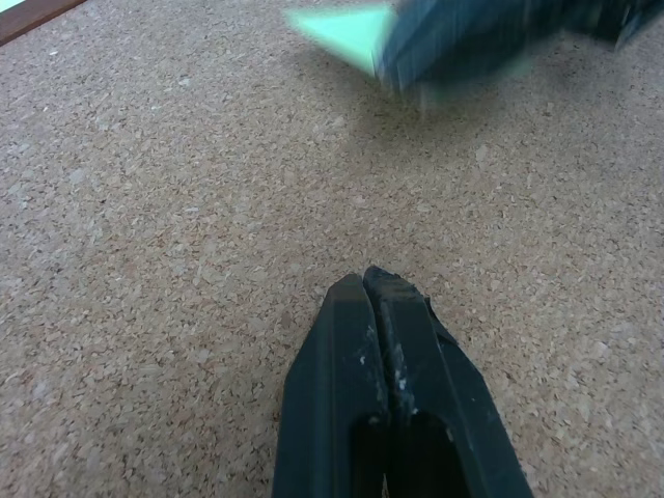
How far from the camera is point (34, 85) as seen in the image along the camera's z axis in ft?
0.495

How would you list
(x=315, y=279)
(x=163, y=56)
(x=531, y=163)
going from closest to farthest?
1. (x=315, y=279)
2. (x=531, y=163)
3. (x=163, y=56)

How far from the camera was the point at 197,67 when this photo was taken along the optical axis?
6.23 inches

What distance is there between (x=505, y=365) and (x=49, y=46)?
0.669ft

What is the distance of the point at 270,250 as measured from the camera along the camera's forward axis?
0.113 m

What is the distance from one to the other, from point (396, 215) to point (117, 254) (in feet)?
0.259

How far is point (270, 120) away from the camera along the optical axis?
0.466ft

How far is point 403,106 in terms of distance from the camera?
0.147 metres

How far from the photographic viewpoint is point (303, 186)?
0.126m

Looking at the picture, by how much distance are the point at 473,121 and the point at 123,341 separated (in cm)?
12.9

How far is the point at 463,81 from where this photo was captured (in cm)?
10.3

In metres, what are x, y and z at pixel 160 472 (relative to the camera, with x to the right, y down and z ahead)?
(-0.036, 0.046, 0.084)

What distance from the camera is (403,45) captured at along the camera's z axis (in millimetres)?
97

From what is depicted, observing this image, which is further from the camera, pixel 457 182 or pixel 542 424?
pixel 457 182

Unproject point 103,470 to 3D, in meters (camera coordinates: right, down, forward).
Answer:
(-0.048, 0.046, 0.084)

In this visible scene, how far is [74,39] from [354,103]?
122 mm

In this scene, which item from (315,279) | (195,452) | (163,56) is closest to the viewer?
(195,452)

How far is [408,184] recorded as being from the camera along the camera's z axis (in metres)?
0.127

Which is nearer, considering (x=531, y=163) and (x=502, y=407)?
(x=502, y=407)

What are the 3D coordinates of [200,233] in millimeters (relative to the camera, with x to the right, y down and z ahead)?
(-37, -5, 116)

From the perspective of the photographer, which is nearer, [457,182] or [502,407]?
[502,407]

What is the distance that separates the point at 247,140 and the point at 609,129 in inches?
4.99

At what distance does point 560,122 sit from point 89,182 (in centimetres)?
15.9
